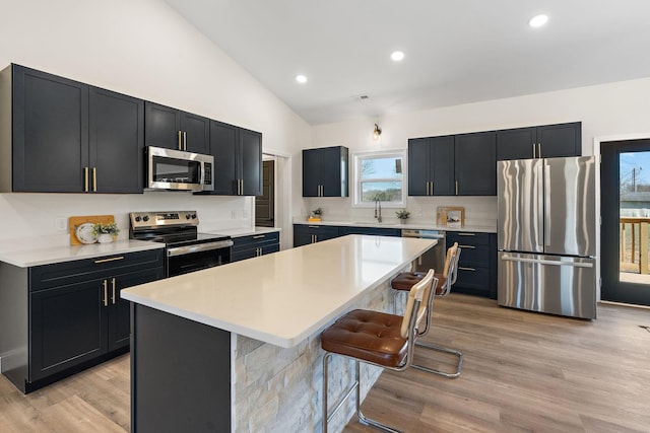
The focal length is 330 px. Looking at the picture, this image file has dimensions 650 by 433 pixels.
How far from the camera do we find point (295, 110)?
5.51m

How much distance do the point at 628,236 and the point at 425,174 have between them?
2451 mm

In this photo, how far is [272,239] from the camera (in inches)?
172

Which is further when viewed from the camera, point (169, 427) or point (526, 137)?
point (526, 137)

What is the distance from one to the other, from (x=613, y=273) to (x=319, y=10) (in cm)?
449

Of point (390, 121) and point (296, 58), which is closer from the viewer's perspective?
point (296, 58)

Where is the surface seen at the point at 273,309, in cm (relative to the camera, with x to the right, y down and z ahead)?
(-18, 33, 115)

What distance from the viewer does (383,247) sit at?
252cm

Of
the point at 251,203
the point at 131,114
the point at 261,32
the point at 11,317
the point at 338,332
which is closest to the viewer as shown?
the point at 338,332

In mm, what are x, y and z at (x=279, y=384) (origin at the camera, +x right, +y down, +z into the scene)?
(-189, 707, 1377)

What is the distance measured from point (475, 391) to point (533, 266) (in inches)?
82.3

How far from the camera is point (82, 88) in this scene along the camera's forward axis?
2.59 metres

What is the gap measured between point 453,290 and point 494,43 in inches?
120

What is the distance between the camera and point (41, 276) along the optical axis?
2135 millimetres

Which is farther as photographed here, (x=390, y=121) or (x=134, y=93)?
(x=390, y=121)

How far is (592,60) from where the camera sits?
139 inches

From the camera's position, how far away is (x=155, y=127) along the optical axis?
3.15 metres

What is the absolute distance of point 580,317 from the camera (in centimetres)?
350

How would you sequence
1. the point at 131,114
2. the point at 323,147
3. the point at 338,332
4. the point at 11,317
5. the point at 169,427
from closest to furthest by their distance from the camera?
the point at 169,427 < the point at 338,332 < the point at 11,317 < the point at 131,114 < the point at 323,147

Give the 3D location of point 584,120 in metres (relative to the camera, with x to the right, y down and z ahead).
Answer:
(3.19, -1.19, 4.04)

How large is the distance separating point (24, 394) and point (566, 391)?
356cm

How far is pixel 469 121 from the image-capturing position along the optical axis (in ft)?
15.5

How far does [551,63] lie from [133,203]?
4.71m
